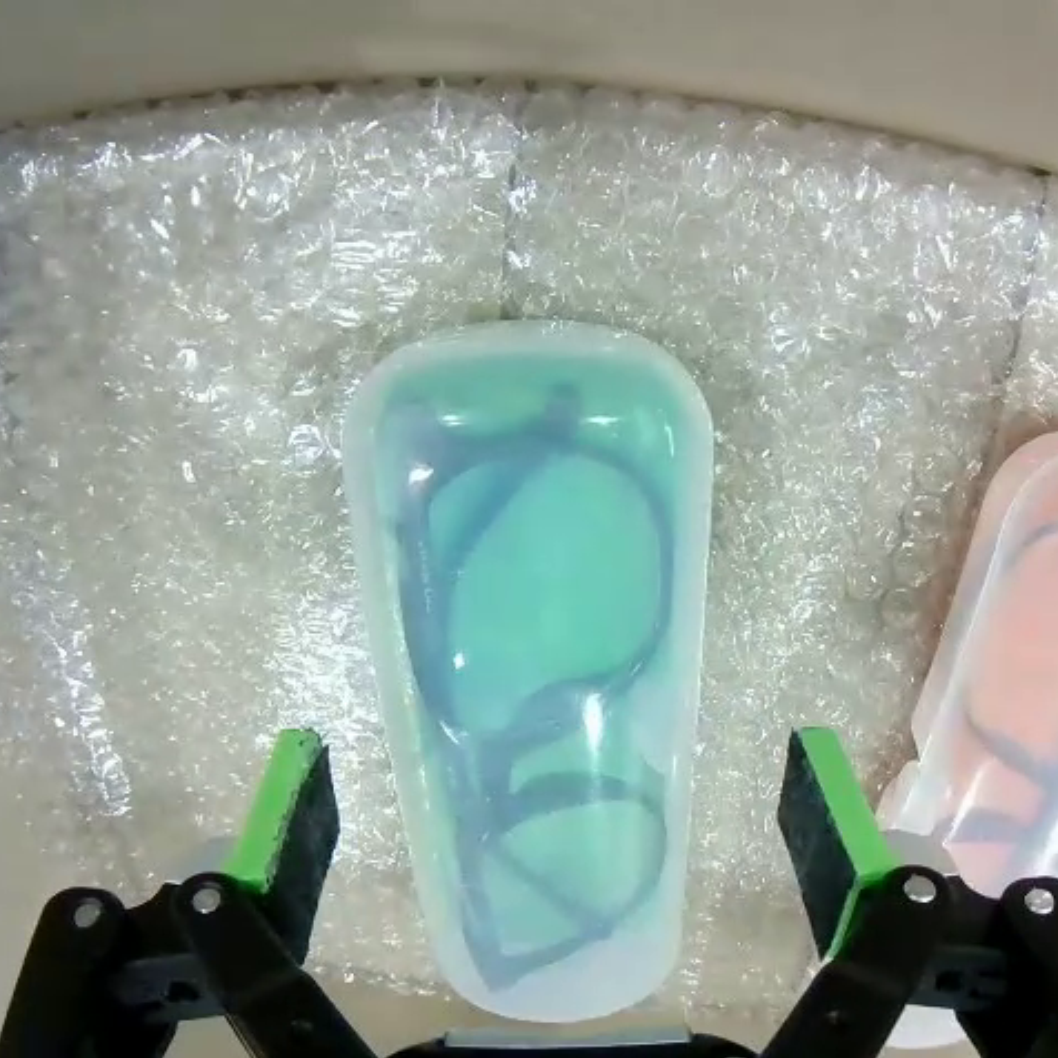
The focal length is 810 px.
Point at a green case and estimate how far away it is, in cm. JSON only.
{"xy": [534, 667], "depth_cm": 13.9}
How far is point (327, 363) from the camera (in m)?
0.14
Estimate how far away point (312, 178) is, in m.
0.12
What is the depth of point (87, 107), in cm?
10.7
